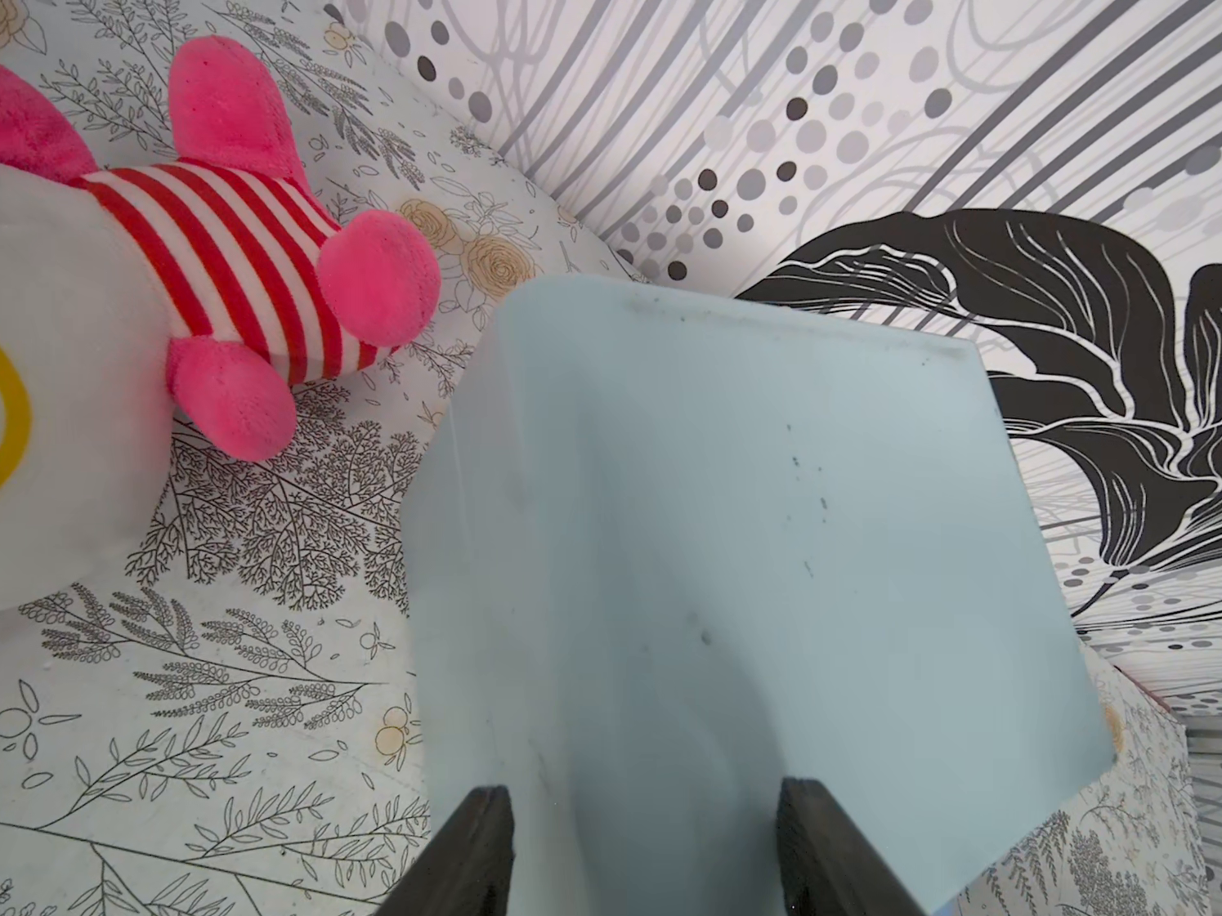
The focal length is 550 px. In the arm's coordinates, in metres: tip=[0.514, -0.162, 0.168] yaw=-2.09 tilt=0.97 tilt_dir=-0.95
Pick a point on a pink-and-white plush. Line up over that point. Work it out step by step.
Pink-and-white plush: pixel (11, 338)
Where the gripper would land: (637, 805)
Offset right in the picture ≈ -0.127 m
Offset up in the picture ≈ 0.093 m
Picture right, in the arm's axes = (cos(yaw), sin(yaw)) = (cos(-2.09), sin(-2.09)) = (-0.496, -0.868)
Picture up, in the arm's axes = (-sin(yaw), cos(yaw)) = (0.868, -0.496)
Move = offset right × picture right + offset up × picture up = -0.127 × (-0.496, -0.868) + 0.093 × (0.868, -0.496) = (0.144, 0.064) m
Target = tip + move = (0.514, -0.162) + (0.144, 0.064) = (0.658, -0.098) m
Length of the move = √(0.144² + 0.064²) = 0.158 m
Lined up before the move (within 0.02 m)? 0.158 ≥ 0.02, so no
